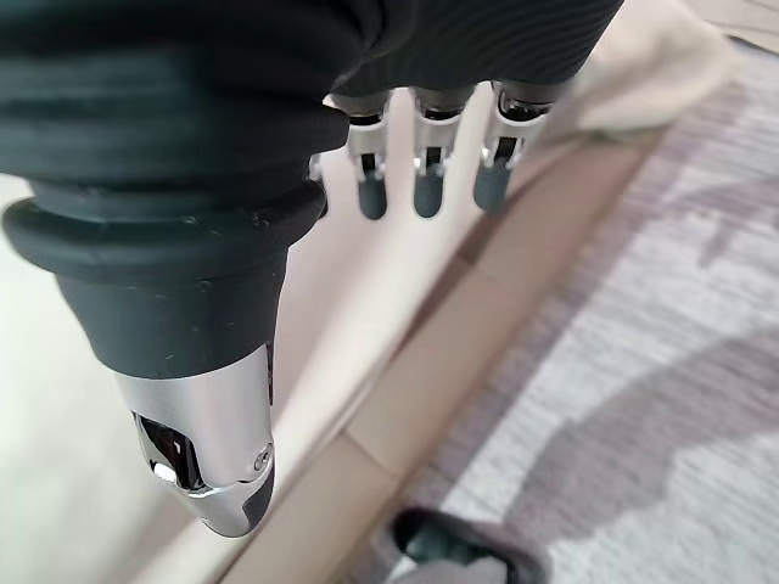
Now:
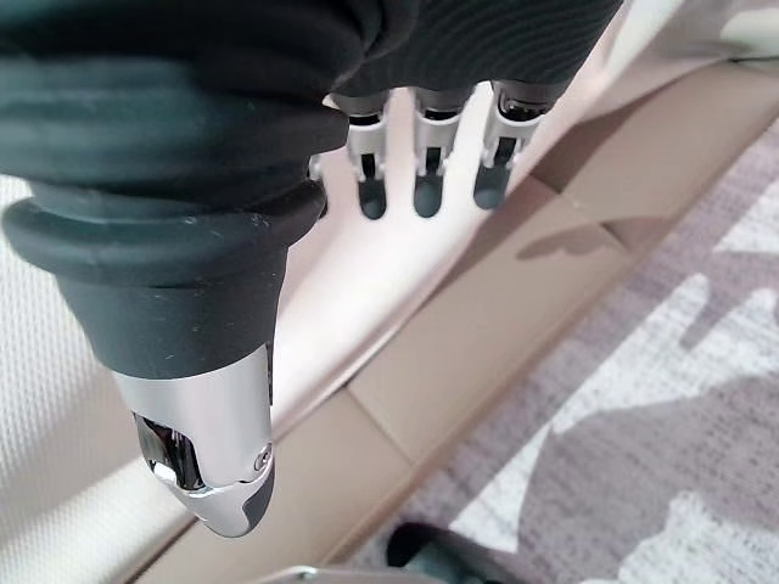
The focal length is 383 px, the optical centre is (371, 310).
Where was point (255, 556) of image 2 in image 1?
[297, 560]
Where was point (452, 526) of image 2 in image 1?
[441, 508]
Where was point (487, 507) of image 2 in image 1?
[466, 490]
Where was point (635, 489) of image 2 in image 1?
[576, 461]
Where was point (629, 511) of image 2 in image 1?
[572, 479]
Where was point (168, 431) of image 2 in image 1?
on the gripper
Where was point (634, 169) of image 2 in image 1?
[539, 232]
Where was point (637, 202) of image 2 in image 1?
[543, 258]
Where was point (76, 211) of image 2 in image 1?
on the gripper
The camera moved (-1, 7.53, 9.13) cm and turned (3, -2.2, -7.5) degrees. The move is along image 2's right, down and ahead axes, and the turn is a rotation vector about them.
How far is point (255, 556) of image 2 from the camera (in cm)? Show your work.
Same point in image 1: (297, 560)
Lens distortion: small
Without the rotation = (297, 560) rotated by (-3, 2.2, 7.5) degrees = (276, 576)
Parallax in x = 276 - 255 = 21 px
Pixels from centre = 276 - 371 = -95 px
Depth = (focal length * move right - pixels from centre * move ahead) / parallax = (383 * (-1) - (-95) * 9.13) / 21 = (-383 - (-867.35)) / 21 = 484.35 / 21 = 23.1 cm
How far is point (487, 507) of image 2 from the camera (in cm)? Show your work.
Same point in image 1: (466, 490)
Lens distortion: small
Without the rotation = (466, 490) rotated by (-3, 2.2, 7.5) degrees = (458, 529)
Parallax in x = 458 - 487 = -29 px
Pixels from centre = 458 - 371 = 87 px
Depth = (focal length * move right - pixels from centre * move ahead) / parallax = (383 * (-1) - 87 * 9.13) / (-29) = (-383 - 794.31) / (-29) = -1177.31 / (-29) = 40.6 cm
